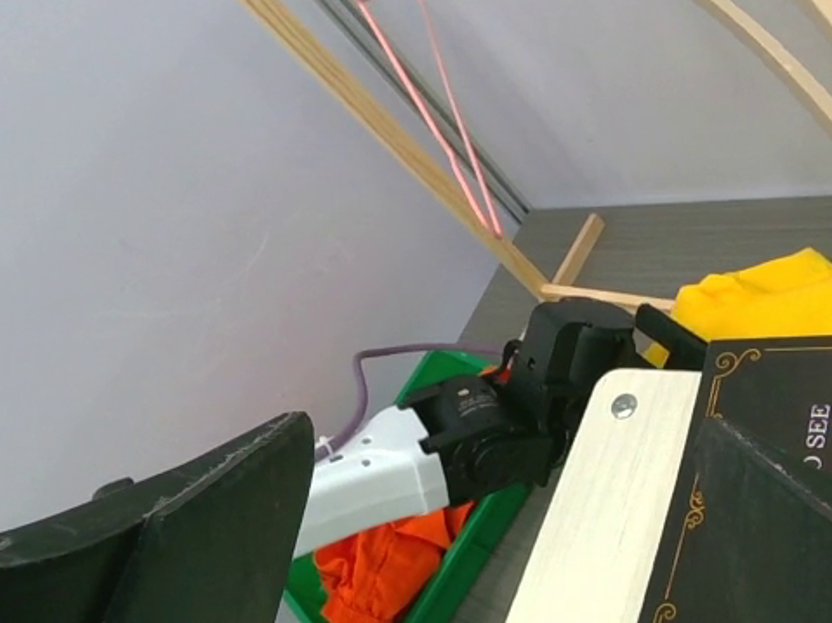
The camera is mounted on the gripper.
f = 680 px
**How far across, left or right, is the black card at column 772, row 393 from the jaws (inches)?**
3.8 to the right

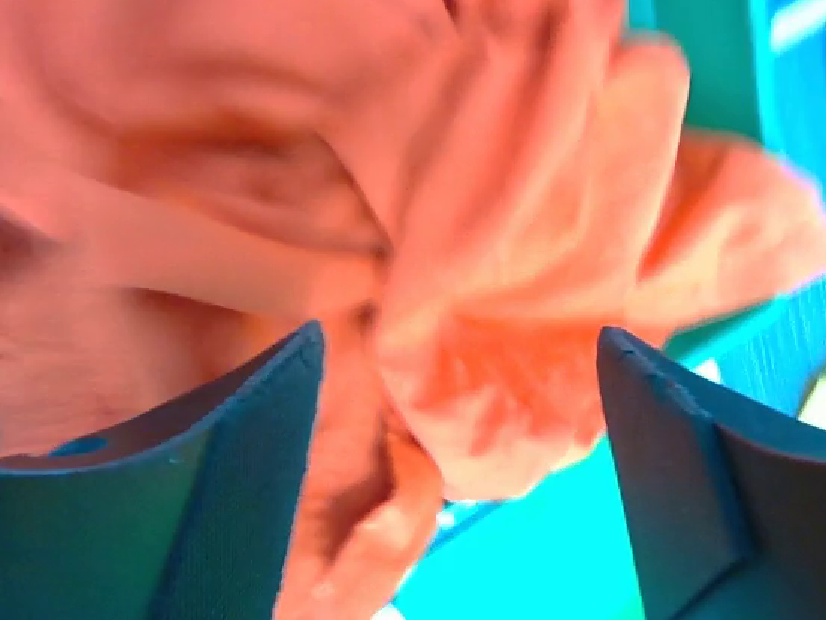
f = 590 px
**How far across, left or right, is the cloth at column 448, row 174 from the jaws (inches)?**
0.2 to the left

